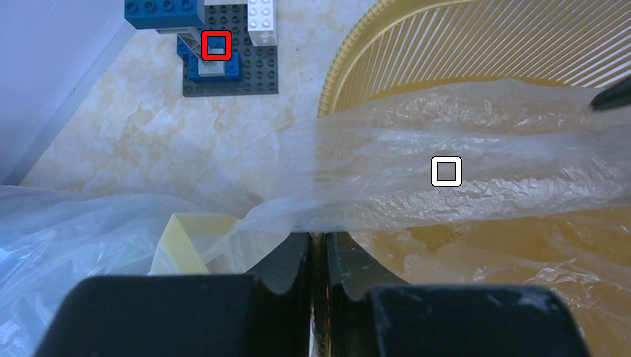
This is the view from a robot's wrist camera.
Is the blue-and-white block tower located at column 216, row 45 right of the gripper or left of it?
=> left
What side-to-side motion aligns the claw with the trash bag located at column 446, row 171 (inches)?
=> 1.8 in to the right
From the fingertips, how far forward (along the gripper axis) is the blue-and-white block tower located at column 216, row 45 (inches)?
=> 12.4 in
